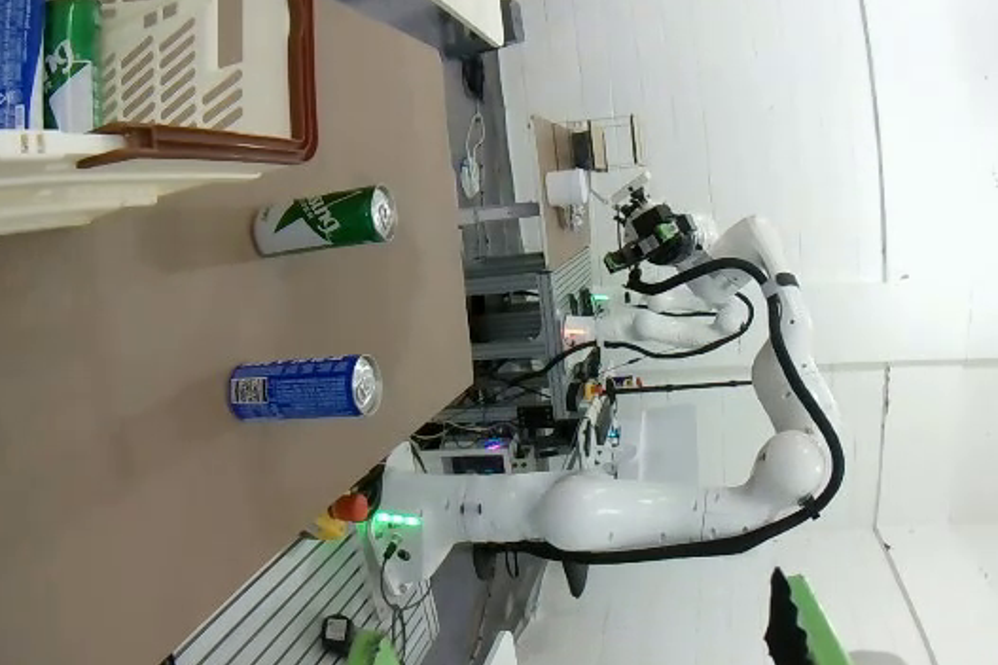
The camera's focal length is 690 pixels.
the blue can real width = 4.8 cm
